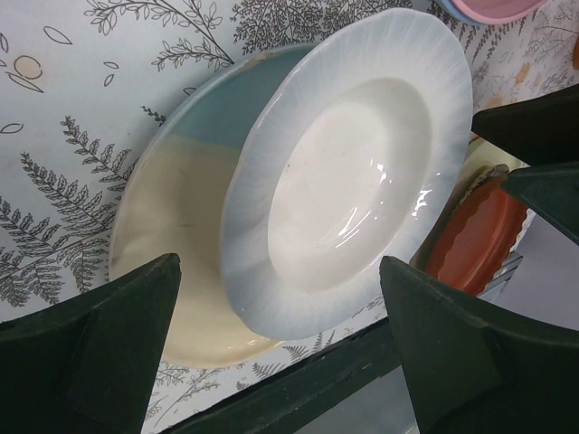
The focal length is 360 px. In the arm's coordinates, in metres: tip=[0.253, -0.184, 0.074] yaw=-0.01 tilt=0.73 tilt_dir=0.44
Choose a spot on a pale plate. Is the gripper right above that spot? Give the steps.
Pale plate: at (172, 205)
Spot straight below the gripper: (258, 246)
Offset right in the image ≈ -0.021 m
Offset up in the image ≈ 0.010 m
Image right, in the arm's axes = (cos(yaw), sin(yaw)) = (cos(-0.01), sin(-0.01)) = (1.000, -0.010)
Image up, in the arm's axes = (-sin(yaw), cos(yaw)) = (0.010, 1.000)
Move = offset right × image right + offset up × image up = -0.021 × (1.000, -0.010) + 0.010 × (0.010, 1.000) = (-0.021, 0.010) m
New position = tip + move = (0.253, -0.184) + (-0.021, 0.010) = (0.232, -0.174) m
Length of the move = √((-0.021)² + 0.010²) = 0.023 m
Lined up (within 0.02 m)? 0.023 ≥ 0.02, so no
